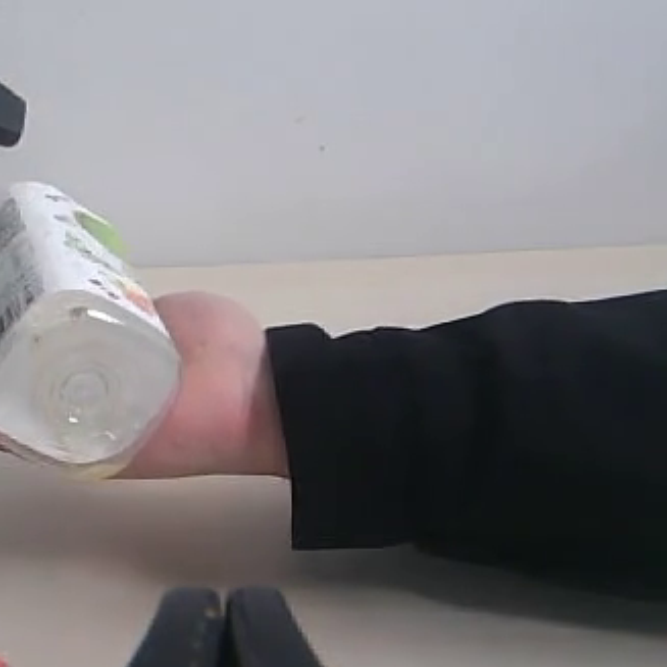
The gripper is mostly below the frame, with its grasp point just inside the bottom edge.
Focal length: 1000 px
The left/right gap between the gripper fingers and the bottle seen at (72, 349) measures 41 millimetres to the left.
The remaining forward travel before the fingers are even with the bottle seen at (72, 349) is 169 millimetres.
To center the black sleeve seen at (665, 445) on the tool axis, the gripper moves 151 millimetres to the right and 65 millimetres down.
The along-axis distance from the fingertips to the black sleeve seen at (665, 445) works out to 207 millimetres.
